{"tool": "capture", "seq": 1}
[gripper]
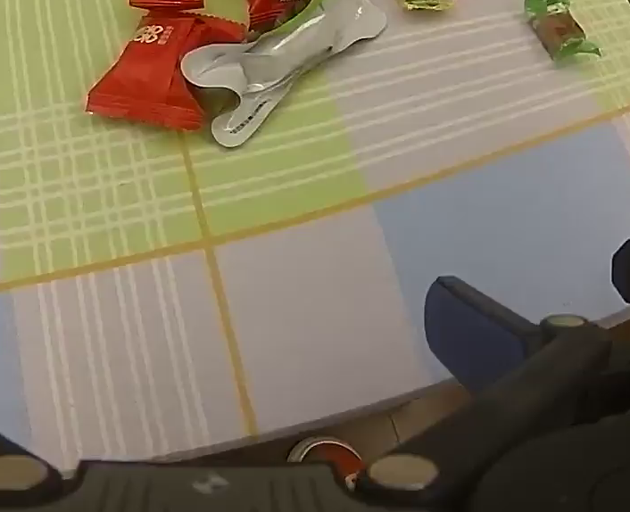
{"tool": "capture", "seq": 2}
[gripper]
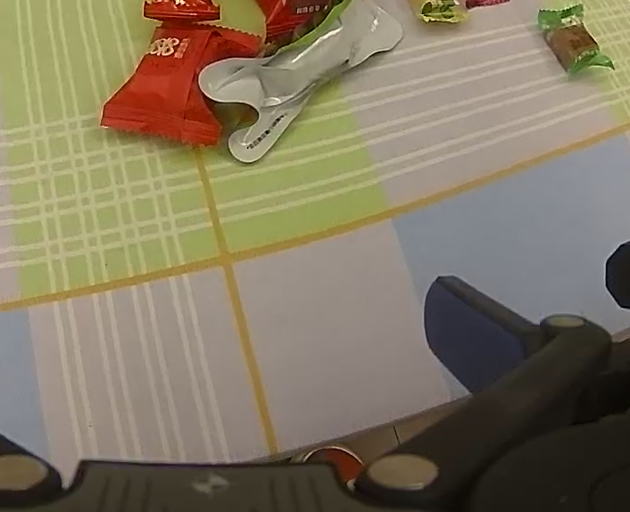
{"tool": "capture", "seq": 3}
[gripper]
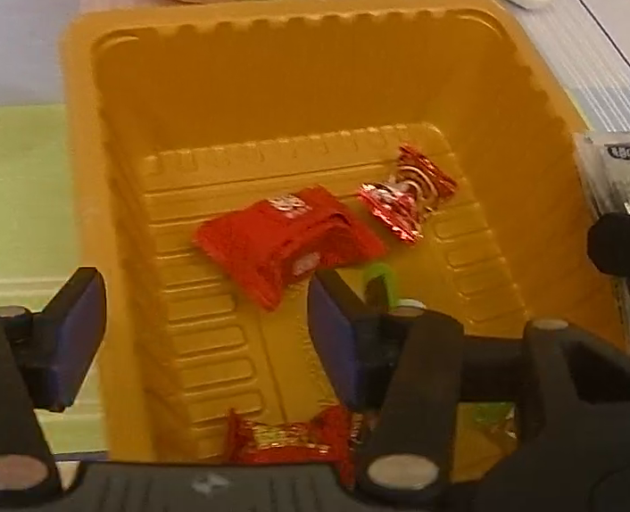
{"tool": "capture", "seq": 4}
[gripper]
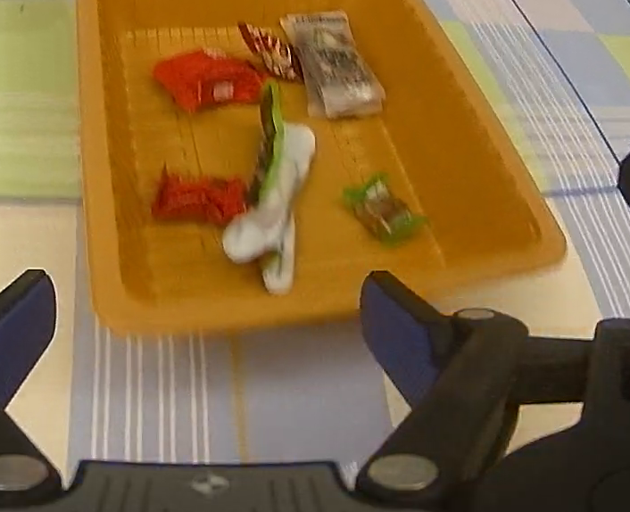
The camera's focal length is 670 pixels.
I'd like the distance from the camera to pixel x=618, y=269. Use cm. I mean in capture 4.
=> Looks like 40.0 centimetres.
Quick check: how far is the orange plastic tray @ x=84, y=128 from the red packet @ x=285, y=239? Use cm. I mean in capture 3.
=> 8.9 centimetres or so.
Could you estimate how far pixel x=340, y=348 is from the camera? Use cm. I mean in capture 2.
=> Around 25.4 centimetres.
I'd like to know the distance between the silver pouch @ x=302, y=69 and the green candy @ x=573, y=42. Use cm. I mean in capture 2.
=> Just about 15.6 centimetres.
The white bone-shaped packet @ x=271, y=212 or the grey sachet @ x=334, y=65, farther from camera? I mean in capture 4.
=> The more distant is the grey sachet.
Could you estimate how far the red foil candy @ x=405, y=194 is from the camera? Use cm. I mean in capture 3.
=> Maybe 29.7 centimetres.
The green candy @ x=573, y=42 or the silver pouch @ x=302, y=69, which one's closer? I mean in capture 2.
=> Closer: the silver pouch
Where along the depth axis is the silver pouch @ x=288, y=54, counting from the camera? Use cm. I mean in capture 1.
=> Close to 27.3 centimetres.
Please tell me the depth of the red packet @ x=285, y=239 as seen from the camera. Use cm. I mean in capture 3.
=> Roughly 26.1 centimetres.
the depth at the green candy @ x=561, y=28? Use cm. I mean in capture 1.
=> The green candy @ x=561, y=28 sits about 32.3 centimetres away.
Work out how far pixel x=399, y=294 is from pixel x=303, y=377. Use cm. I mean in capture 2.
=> About 5.1 centimetres apart.
